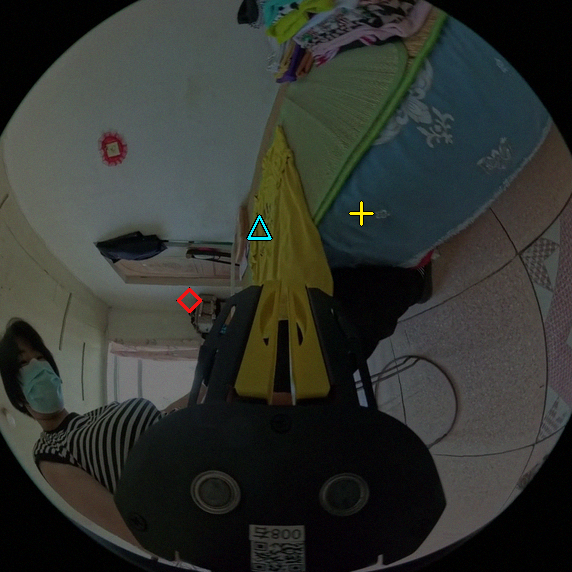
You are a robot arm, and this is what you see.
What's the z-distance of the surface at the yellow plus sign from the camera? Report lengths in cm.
32.0 cm
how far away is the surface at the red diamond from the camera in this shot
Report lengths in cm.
350.6 cm
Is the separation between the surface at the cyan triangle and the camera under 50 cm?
No
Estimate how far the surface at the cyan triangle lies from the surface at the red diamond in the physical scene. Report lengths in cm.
317.9 cm
